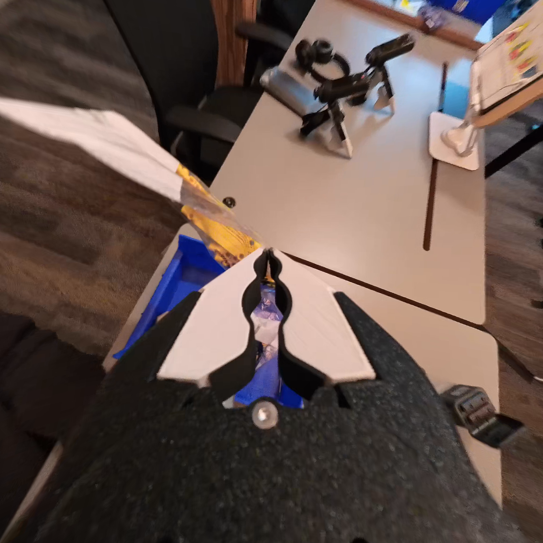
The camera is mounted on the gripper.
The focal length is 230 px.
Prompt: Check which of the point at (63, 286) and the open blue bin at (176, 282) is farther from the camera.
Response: Of the point at (63, 286) and the open blue bin at (176, 282), the one with the larger depth is the point at (63, 286).

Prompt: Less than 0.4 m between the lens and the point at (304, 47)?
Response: No.

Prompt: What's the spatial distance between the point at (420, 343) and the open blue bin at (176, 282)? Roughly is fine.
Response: Between the point at (420, 343) and the open blue bin at (176, 282), the distance is 0.53 m.

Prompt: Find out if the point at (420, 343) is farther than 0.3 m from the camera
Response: Yes.

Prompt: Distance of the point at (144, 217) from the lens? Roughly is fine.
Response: The point at (144, 217) lies at roughly 1.27 m from the camera.

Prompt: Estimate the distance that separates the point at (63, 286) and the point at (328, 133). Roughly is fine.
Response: The distance from the point at (63, 286) to the point at (328, 133) is 1.34 m.

